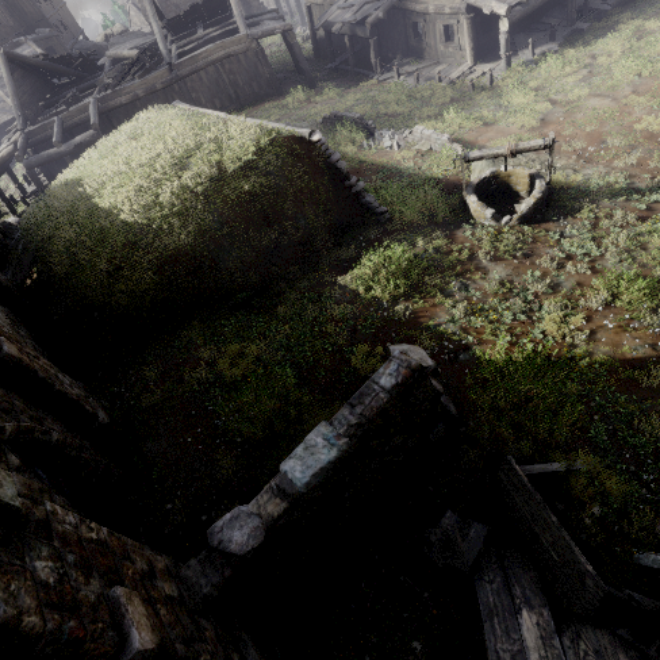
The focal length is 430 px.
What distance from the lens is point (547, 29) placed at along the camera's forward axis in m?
21.9

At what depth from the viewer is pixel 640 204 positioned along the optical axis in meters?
10.9

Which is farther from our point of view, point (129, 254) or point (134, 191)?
point (134, 191)

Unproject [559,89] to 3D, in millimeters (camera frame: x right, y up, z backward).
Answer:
(9462, 9937, -17715)

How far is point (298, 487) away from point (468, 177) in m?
11.7

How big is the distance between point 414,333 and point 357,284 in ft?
7.25

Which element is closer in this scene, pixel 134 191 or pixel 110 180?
pixel 134 191

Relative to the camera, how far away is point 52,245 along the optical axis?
435 inches

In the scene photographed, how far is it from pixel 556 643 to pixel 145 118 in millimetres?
16707

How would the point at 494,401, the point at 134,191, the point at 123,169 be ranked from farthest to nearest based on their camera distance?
the point at 123,169 → the point at 134,191 → the point at 494,401

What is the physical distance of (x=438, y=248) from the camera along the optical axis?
11.1m

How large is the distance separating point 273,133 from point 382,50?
20.4m

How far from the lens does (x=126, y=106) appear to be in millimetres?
23845

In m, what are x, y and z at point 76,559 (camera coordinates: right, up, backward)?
(-1.83, -1.65, -3.15)

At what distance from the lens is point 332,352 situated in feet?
28.9

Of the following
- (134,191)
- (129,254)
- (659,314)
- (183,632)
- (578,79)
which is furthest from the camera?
(578,79)

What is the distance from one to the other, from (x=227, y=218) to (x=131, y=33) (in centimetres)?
4823

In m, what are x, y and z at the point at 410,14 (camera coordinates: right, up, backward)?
(4.36, 17.14, -22.94)

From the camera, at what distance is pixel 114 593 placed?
10.3ft

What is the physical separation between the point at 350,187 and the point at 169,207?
4.78 meters

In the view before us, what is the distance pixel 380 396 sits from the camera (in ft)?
17.2

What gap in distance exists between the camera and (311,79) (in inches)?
984

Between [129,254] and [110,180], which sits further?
[110,180]
